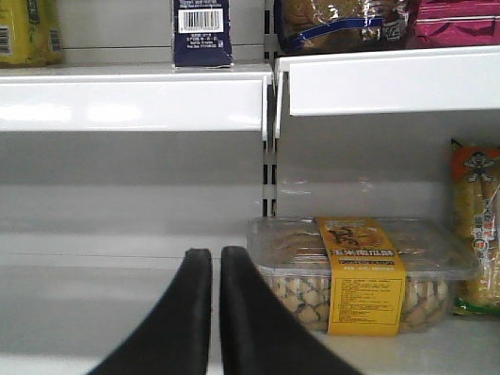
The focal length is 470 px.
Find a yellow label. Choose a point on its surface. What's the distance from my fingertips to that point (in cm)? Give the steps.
Where the fingertips would meet: pixel (213, 282), depth ≈ 12.0 cm
Yellow label: pixel (367, 266), depth ≈ 47.2 cm
Forward = object depth - fingertip depth = 47.2 - 12.0 = 35.2 cm
Right of the fingertips ≈ 15.5 cm
Down from the fingertips ≈ 7.0 cm
Distance = √(forward² + right² + down²) = √(35.2² + 15.5² + 7.0²) = 39.1 cm
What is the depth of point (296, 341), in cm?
7.6
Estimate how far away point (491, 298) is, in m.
0.527
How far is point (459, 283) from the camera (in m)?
0.484
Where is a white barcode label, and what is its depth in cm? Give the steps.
Location: (193, 21)
Edge pixels: (179, 21), (222, 20)
Apparent size = √((222 - 179)² + (21 - 20)²) = 43 px
Physical size ≈ 3.0 cm
Depth = focal length · physical size / apparent size = 470 · 3.0 / 43 = 32.8 cm
